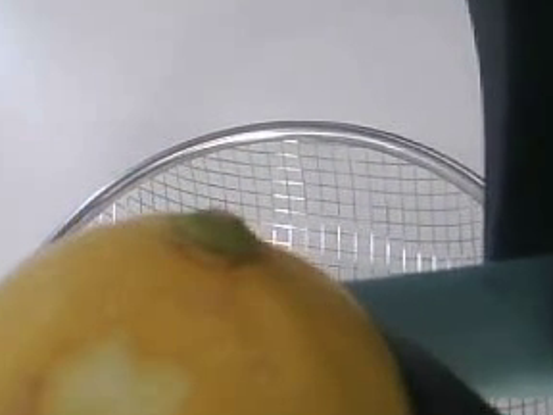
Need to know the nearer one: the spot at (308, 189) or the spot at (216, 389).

spot at (216, 389)

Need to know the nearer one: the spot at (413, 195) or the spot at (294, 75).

spot at (413, 195)

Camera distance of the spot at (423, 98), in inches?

16.3

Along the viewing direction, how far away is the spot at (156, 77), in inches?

18.0

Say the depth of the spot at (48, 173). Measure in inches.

17.3

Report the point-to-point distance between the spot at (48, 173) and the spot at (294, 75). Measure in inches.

4.9

